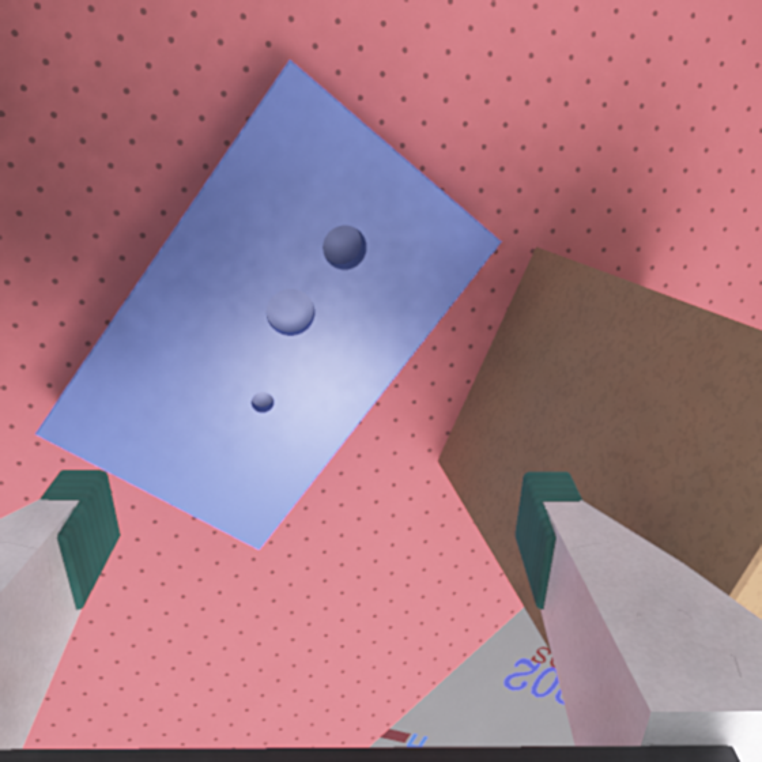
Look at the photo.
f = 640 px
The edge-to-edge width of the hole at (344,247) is 13 millimetres.
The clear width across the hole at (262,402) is 7 millimetres.
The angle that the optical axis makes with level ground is 67 deg.
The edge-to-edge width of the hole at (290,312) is 14 millimetres.
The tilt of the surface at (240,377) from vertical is 90 deg.
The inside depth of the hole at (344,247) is 9 millimetres.
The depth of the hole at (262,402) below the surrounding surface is 5 millimetres.
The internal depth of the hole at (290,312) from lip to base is 4 millimetres.
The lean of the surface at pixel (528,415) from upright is 0 deg.
